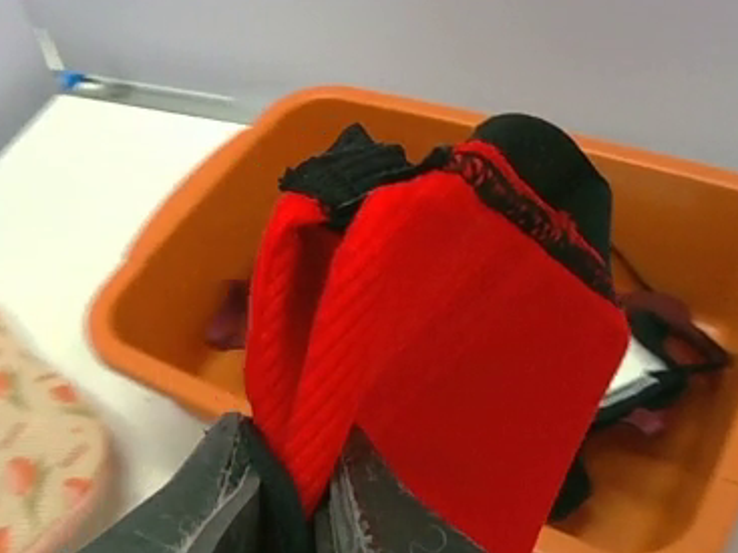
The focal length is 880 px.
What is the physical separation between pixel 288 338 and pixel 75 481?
43.8cm

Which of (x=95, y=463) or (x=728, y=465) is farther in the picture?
(x=95, y=463)

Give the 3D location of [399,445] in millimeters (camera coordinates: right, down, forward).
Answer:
(5, 27, 141)

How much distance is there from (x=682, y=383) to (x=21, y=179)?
60.5cm

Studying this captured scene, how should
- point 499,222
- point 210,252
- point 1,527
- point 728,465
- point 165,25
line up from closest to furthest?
point 499,222 < point 728,465 < point 1,527 < point 210,252 < point 165,25

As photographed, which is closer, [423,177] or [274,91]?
[423,177]

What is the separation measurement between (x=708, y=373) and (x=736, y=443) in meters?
0.119

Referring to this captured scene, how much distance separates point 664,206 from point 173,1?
474mm

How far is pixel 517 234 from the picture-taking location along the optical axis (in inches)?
5.84

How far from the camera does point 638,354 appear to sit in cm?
51.8

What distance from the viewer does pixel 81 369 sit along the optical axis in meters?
0.634

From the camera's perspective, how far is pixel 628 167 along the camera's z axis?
22.10 inches

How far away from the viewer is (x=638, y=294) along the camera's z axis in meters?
0.588

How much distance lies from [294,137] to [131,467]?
0.867 ft

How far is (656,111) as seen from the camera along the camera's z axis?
679mm

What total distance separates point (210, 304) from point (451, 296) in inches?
19.09

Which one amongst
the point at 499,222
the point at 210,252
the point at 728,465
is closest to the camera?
the point at 499,222

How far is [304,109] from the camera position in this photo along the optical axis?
646 mm

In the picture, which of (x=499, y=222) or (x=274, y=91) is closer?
(x=499, y=222)

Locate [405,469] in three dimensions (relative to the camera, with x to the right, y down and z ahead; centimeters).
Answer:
(0.6, 3.2, 14.5)

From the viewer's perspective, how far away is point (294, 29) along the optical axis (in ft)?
2.502

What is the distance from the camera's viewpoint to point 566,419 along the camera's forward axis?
0.601 ft

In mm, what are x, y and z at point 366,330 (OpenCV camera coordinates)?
(0, 8, 121)
